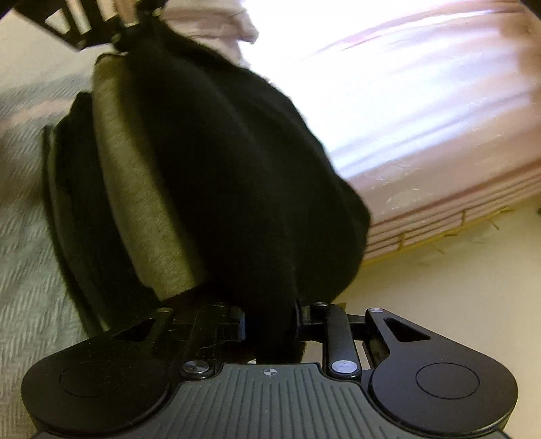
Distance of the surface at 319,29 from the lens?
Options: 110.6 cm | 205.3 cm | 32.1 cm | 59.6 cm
110.6 cm
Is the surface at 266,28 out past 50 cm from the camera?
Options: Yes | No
Yes
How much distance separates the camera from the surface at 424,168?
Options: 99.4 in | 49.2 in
49.2 in
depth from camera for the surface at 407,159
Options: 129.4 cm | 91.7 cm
129.4 cm
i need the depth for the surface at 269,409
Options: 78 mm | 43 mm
43 mm
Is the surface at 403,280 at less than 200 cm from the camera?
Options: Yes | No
Yes
